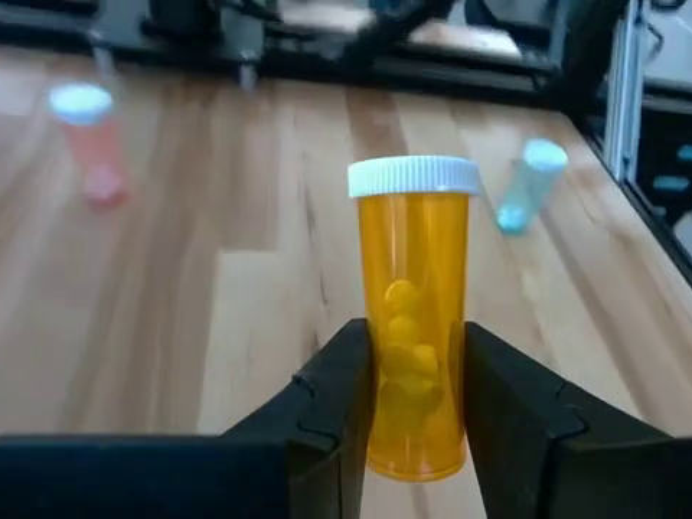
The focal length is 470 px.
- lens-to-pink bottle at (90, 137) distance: 24.5 cm.
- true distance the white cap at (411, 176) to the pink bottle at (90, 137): 21.8 cm.
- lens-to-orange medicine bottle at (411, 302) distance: 8.8 cm.
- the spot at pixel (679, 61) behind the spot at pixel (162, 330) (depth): 250.8 cm.
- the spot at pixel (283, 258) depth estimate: 26.8 cm.
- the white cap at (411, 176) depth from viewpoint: 8.5 cm.
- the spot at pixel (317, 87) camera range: 40.7 cm.
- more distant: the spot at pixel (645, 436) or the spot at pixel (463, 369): The spot at pixel (463, 369).
